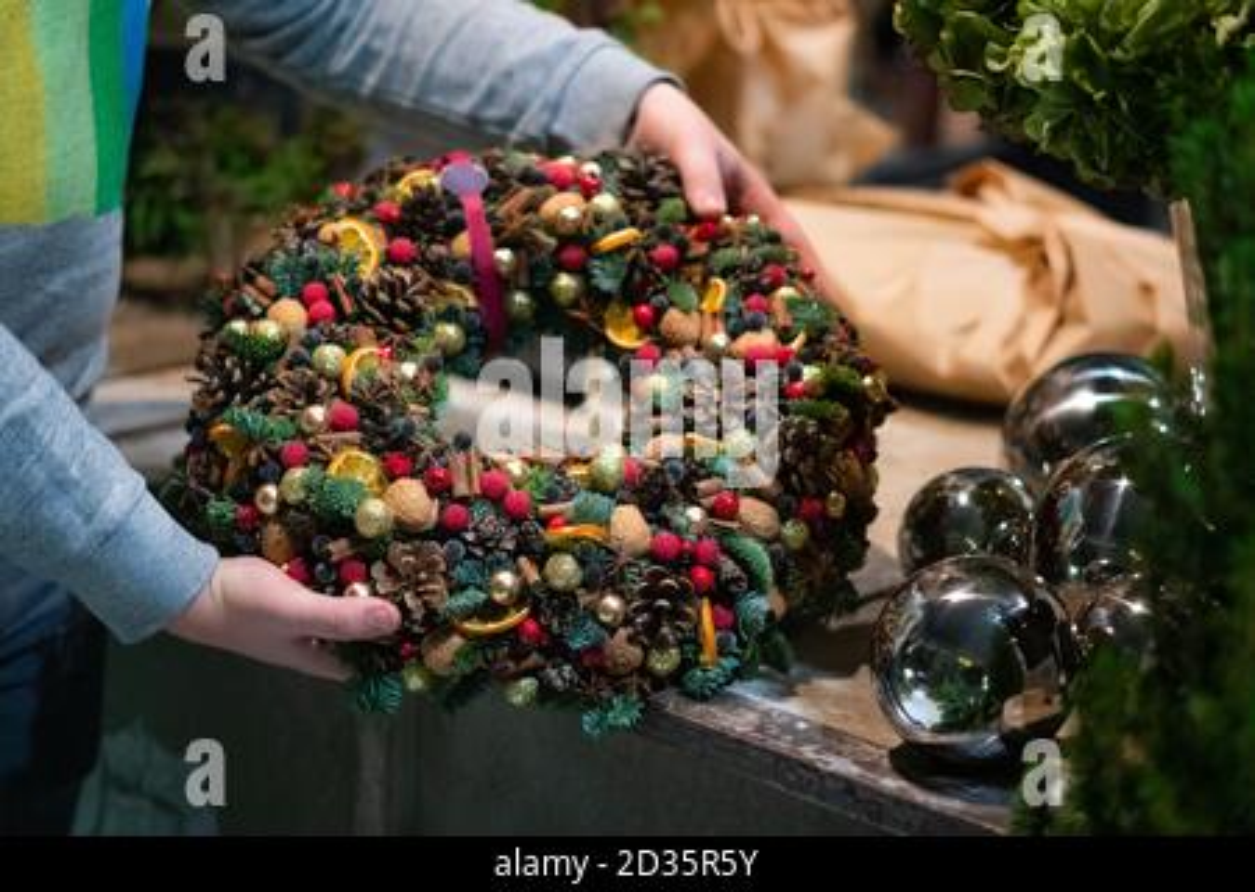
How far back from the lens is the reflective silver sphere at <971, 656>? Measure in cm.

152.5

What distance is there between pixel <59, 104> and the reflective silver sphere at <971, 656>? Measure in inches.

22.9

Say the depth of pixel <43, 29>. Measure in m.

1.656

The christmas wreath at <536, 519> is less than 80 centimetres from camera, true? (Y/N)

N

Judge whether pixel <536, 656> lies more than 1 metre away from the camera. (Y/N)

Y

